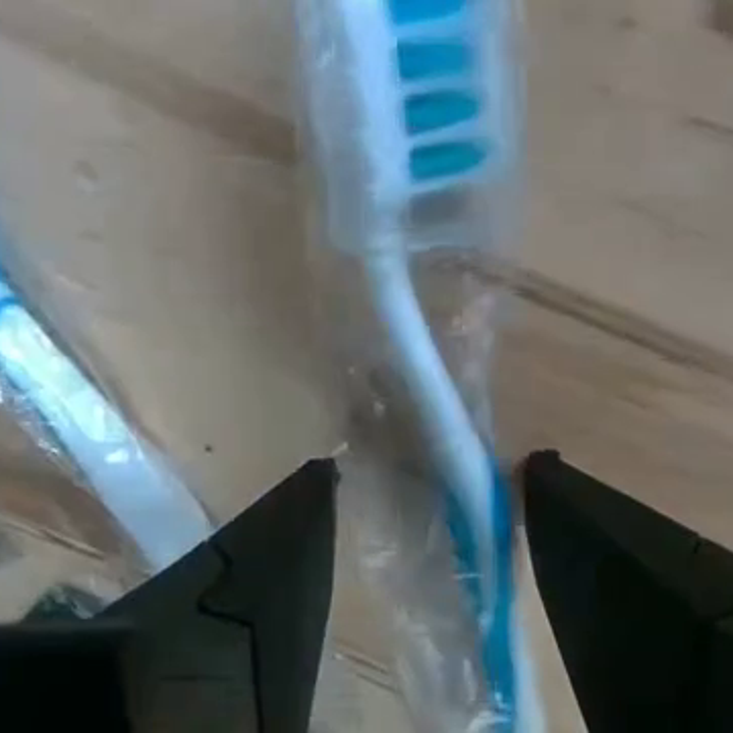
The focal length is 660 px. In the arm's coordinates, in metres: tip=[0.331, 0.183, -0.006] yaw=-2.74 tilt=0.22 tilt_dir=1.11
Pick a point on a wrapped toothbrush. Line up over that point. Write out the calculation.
Wrapped toothbrush: at (416, 347)
Where the gripper would land: (440, 481)
Gap right in the image ≈ -0.004 m
Gap up in the image ≈ 0.027 m
Image right, in the arm's axes = (cos(yaw), sin(yaw)) = (cos(-2.74), sin(-2.74)) = (-0.920, -0.391)
Image up, in the arm's axes = (-sin(yaw), cos(yaw)) = (0.391, -0.920)
Move = gap right · image right + gap up · image up = -0.004 · (-0.920, -0.391) + 0.027 · (0.391, -0.920) = (0.014, -0.023) m
New position = tip + move = (0.331, 0.183) + (0.014, -0.023) = (0.345, 0.160) m
Distance to move = √(0.014² + (-0.023)²) = 0.027 m
Lined up already (within 0.02 m)? 0.027 ≥ 0.02, so no
